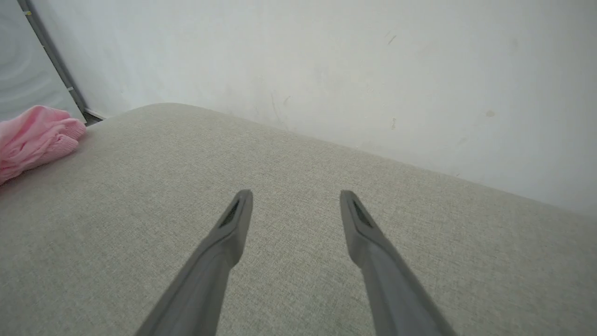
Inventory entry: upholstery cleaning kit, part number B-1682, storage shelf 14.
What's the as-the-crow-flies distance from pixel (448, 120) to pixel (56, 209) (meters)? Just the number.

0.498

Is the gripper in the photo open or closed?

The gripper is open.

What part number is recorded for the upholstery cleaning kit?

B-1682

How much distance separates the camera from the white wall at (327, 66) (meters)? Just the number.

0.403

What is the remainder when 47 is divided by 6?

The remainder is 5.

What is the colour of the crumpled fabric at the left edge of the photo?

Pink

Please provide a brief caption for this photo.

Gripper above a grey surface with pink fabric

